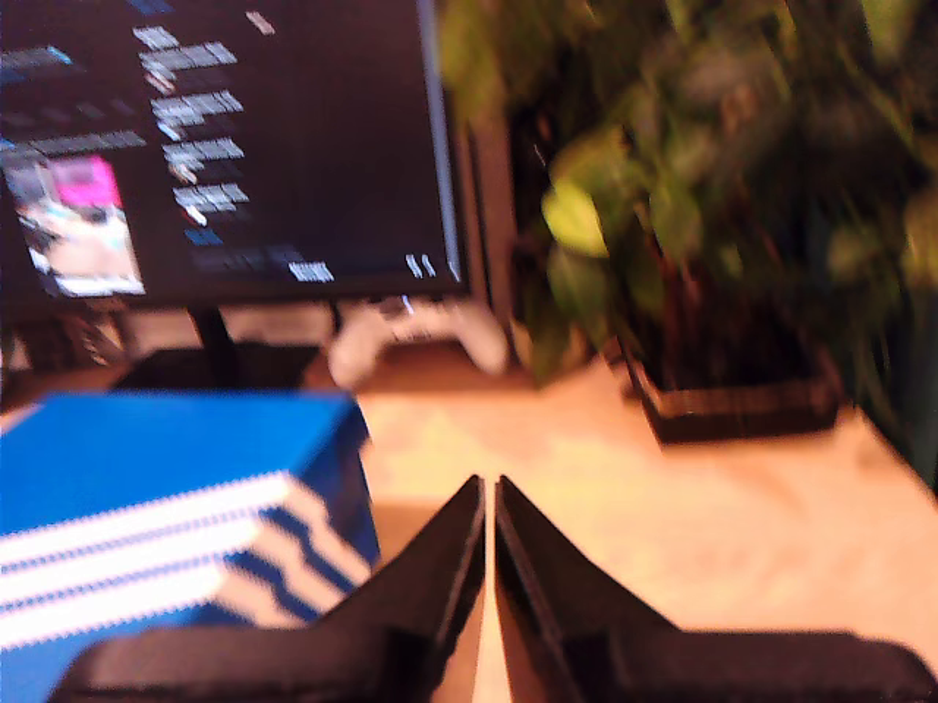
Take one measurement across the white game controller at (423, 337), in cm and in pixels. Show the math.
Real size ≈ 15.4 cm
Edge pixels: (331, 346), (502, 331)
Apparent size = √((502 − 331)² + (346 − 331)²) = 172 px
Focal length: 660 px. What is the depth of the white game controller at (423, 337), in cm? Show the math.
Depth = focal length × real size ÷ apparent size = 660 × 15.4 ÷ 172 = 59.1 cm
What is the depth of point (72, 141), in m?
0.461
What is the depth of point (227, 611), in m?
0.246
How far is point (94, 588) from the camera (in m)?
0.246
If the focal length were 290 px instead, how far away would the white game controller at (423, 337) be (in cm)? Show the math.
Depth = focal length × real size ÷ apparent size = 290 × 15.4 ÷ 172 = 26.0 cm
